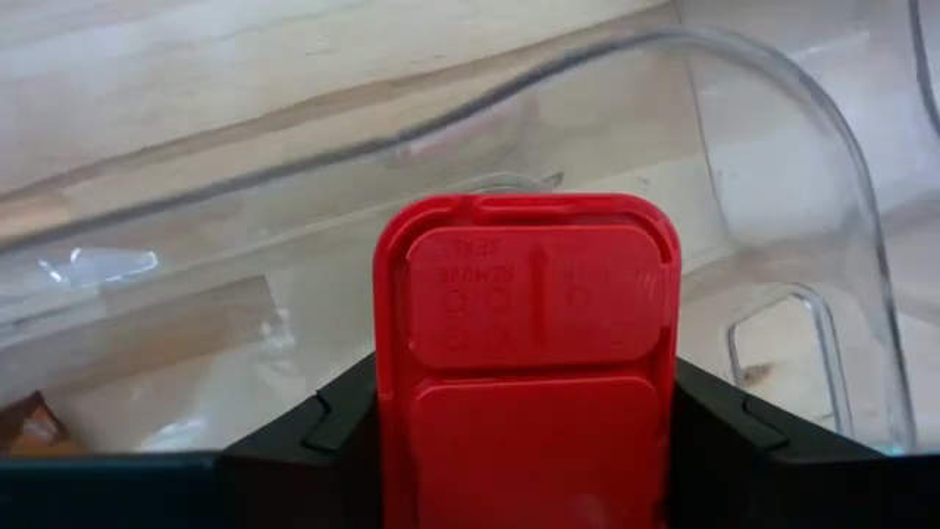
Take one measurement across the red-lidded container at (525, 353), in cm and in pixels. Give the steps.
Physical size: about 4.6 cm
Edges: (376, 361), (673, 361)
Apparent size = 673 - 376 = 297 px
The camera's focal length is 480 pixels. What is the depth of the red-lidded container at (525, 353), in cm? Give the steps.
Depth = focal length * physical size / apparent size = 480 * 4.6 / 297 = 7.4 cm
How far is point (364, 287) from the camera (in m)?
0.17
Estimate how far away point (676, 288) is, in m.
0.07
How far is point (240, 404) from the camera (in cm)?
16.7
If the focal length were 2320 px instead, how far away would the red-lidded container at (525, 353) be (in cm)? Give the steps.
Depth = focal length * physical size / apparent size = 2320 * 4.6 / 297 = 35.9 cm
